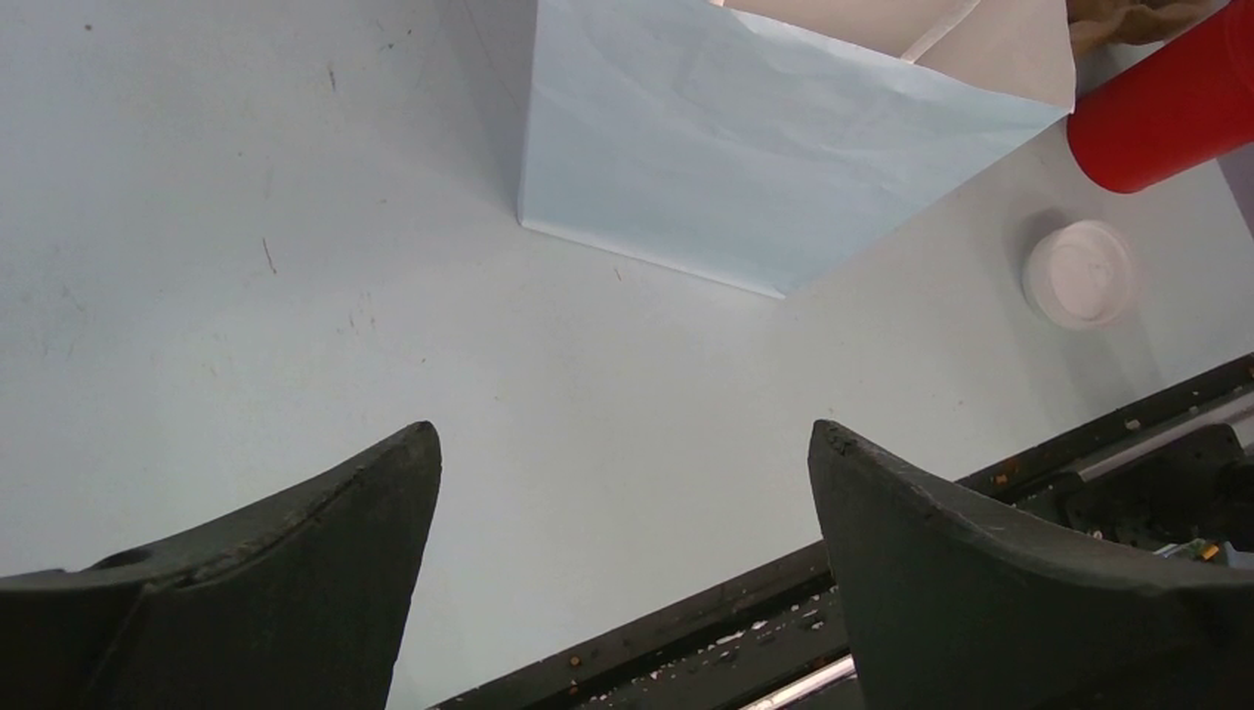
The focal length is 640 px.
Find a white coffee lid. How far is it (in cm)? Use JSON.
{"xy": [1081, 272], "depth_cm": 54.0}
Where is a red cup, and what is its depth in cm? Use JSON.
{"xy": [1164, 119], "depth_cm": 51.9}
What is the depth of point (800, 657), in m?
0.455
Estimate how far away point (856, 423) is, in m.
0.498
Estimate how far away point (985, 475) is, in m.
0.516
